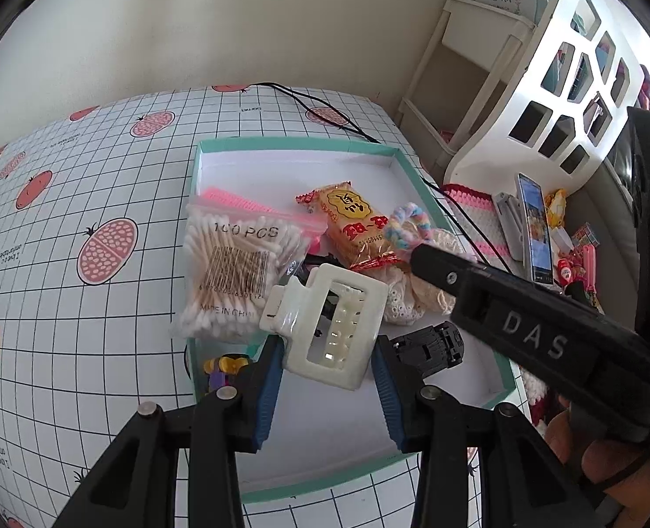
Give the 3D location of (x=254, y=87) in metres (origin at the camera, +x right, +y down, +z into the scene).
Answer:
(-0.120, -0.303, 0.378)

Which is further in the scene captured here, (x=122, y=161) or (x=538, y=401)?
(x=122, y=161)

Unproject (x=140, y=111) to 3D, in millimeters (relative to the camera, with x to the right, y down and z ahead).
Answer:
(-286, -241, 295)

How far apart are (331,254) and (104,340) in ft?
0.620

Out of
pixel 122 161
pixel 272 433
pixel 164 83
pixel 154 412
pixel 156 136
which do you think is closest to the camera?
pixel 154 412

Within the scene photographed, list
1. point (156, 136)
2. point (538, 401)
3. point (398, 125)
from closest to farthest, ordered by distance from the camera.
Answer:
point (538, 401), point (156, 136), point (398, 125)

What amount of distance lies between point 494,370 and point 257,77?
0.580 metres

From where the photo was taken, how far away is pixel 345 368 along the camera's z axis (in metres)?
0.105

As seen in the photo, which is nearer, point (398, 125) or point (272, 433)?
point (272, 433)

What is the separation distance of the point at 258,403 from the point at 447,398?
61 mm

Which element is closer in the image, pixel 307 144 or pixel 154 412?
pixel 154 412

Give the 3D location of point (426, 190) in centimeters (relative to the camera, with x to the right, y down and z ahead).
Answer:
(10.9, -8.0, 26.9)

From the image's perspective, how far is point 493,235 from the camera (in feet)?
1.080

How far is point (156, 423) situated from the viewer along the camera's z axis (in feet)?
0.195

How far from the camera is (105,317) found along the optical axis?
0.499ft

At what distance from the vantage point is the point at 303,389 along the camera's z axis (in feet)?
0.537

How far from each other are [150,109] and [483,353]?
0.534 metres

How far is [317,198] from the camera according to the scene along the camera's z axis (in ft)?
0.734

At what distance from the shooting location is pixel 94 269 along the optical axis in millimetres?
167

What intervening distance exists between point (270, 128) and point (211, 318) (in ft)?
0.919

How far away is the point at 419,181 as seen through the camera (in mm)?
276

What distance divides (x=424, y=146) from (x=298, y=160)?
29.5 cm

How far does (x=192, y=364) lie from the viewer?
0.132 metres
